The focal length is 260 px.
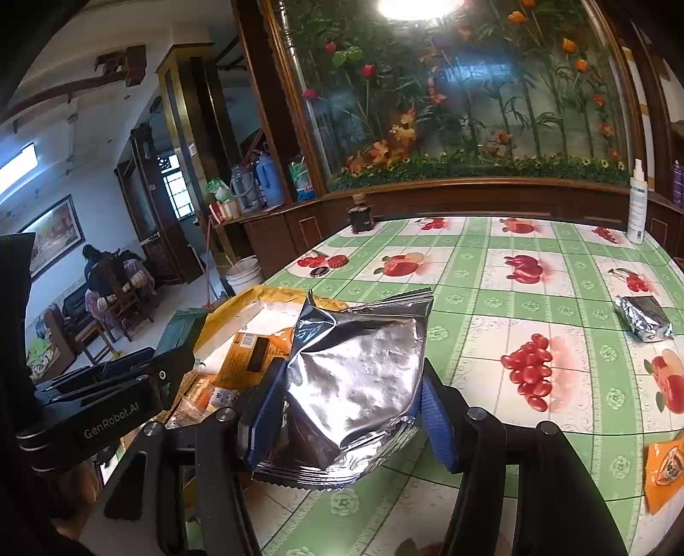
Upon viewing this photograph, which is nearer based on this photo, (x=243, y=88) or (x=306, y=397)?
(x=306, y=397)

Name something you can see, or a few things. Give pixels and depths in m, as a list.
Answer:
- silver foil bag (359,380): 0.102 m

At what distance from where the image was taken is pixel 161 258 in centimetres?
334.2

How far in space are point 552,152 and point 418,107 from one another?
0.676 m

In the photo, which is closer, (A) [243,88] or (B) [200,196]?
(B) [200,196]

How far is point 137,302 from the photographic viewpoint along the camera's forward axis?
2447 mm

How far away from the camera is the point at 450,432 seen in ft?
0.221

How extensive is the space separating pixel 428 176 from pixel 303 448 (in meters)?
1.318

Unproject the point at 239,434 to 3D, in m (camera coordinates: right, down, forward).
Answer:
(-0.033, 0.042, 0.067)

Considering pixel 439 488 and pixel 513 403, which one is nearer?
pixel 439 488

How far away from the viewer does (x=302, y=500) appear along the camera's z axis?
150 millimetres

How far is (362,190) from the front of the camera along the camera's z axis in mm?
1308

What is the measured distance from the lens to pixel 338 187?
1.441 meters

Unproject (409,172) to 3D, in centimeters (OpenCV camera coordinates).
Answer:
(30.4, -61.5, 120.5)

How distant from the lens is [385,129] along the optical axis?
44.72 inches

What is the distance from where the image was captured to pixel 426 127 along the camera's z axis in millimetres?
1041

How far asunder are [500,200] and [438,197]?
0.299 metres

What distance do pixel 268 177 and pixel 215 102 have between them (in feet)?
3.720
